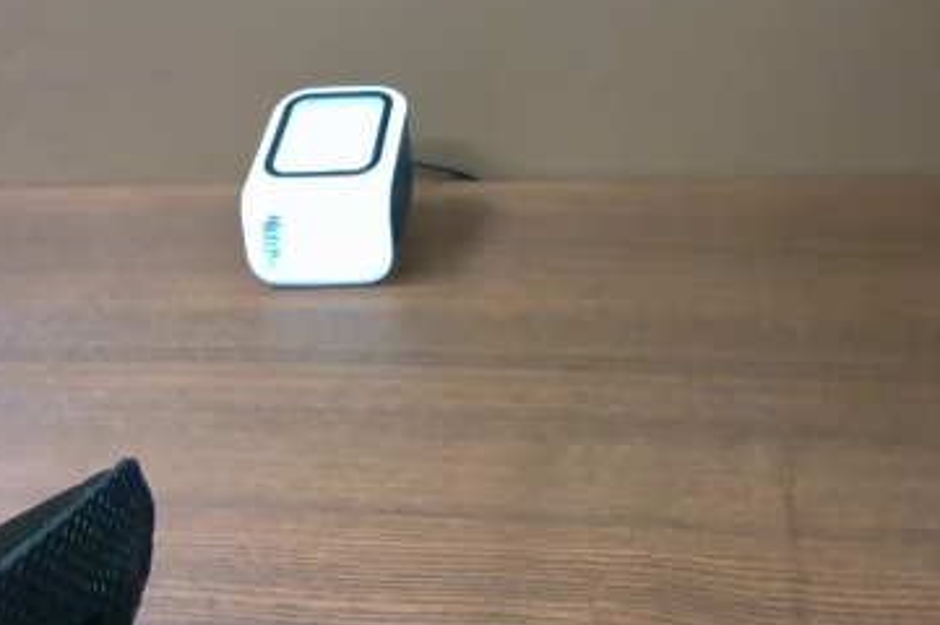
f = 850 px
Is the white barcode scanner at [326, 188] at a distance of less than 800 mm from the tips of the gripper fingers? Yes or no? Yes
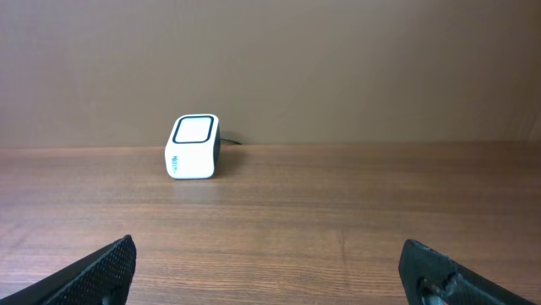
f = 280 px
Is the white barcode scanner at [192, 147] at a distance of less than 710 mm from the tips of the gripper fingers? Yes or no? Yes
